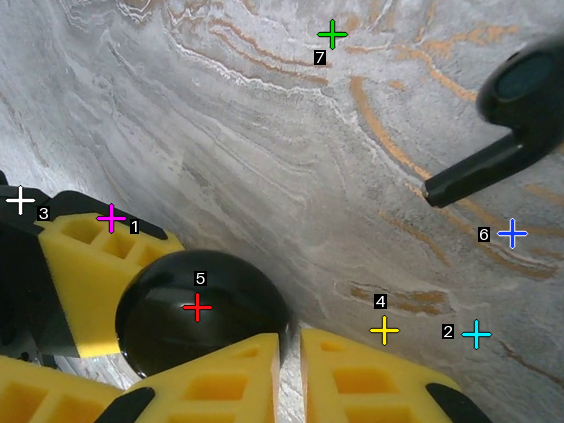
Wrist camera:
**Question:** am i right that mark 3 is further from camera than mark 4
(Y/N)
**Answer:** Y

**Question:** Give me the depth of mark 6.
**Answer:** 6.4 cm

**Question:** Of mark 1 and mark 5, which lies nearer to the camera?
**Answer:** Mark 5

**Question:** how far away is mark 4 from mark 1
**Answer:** 9.4 cm

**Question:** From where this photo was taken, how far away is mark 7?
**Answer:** 7.8 cm

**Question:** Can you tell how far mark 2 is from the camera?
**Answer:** 7.2 cm

